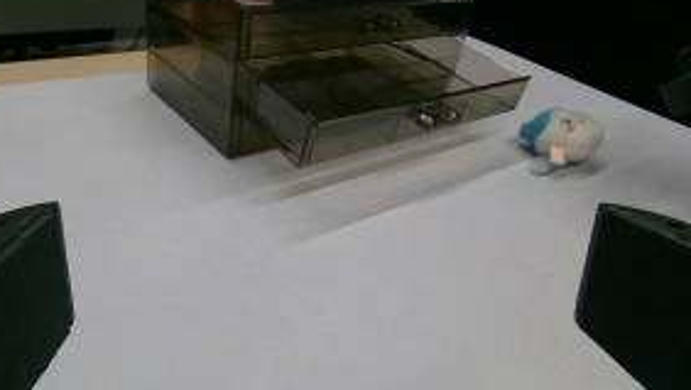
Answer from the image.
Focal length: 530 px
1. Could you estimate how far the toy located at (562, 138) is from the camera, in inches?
17.6 in.
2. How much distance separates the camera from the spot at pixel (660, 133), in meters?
0.591 m.
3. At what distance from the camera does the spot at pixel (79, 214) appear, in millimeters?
288 mm.
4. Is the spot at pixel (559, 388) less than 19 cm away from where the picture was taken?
No.
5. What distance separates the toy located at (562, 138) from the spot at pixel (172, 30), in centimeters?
31.4 cm.
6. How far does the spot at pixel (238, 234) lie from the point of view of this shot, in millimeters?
303 mm.
